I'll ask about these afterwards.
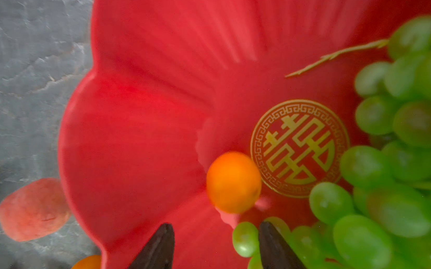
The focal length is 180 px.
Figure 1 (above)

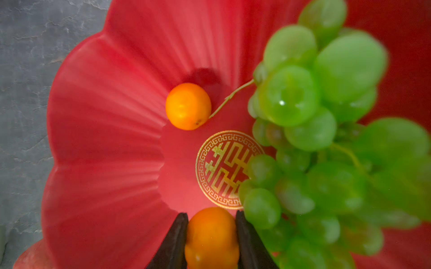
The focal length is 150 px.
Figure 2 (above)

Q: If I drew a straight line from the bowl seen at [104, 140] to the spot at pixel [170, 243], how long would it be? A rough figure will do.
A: About 87 millimetres apart.
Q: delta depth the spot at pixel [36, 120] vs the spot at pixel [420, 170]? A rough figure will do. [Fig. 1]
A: The spot at pixel [36, 120] sits 93 millimetres further back.
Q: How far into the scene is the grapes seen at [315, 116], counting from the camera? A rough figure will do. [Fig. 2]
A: 54 millimetres or so.
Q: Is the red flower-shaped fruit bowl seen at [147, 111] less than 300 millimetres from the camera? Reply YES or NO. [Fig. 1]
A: YES
